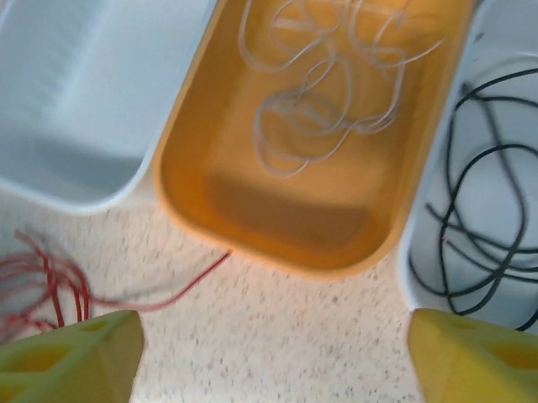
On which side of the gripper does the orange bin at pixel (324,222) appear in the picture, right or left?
right
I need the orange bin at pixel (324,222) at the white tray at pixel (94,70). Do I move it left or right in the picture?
left
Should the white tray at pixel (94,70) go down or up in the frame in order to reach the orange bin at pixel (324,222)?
down
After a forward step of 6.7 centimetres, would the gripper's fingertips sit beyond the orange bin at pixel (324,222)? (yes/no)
No.
